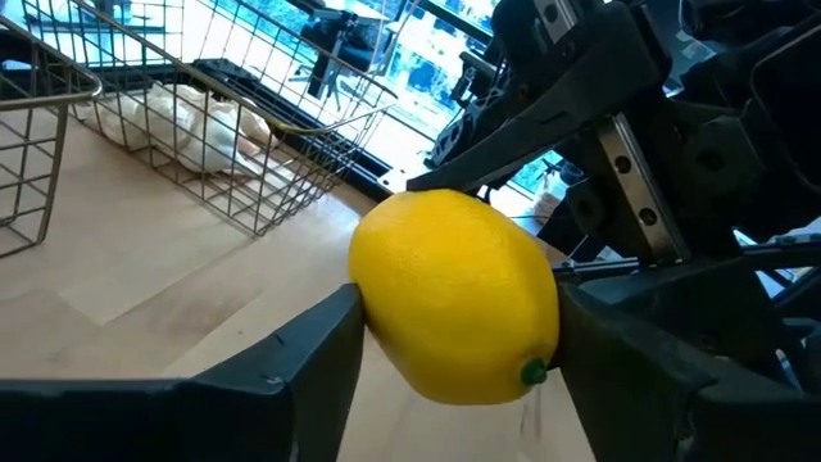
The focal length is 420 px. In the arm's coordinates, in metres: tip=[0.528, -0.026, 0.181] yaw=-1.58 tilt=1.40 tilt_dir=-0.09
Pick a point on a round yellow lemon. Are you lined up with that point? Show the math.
Round yellow lemon: pixel (457, 295)
Spot straight below the gripper: (452, 308)
Error right in the image ≈ -0.007 m
Error up in the image ≈ -0.012 m (measured in the arm's xy plane; from this camera angle, the point appears above the landing spot)
Image right, in the arm's axes = (cos(yaw), sin(yaw)) = (cos(-1.58), sin(-1.58)) = (-0.009, -1.000)
Image up, in the arm's axes = (-sin(yaw), cos(yaw)) = (1.000, -0.009)
Move = error right × image right + error up × image up = -0.007 × (-0.009, -1.000) + (-0.012) × (1.000, -0.009) = (-0.012, 0.007) m
New position = tip + move = (0.528, -0.026) + (-0.012, 0.007) = (0.516, -0.019) m
Length of the move = √((-0.012)² + 0.007²) = 0.014 m
Lined up (within 0.02 m)? 0.014 < 0.02, so yes
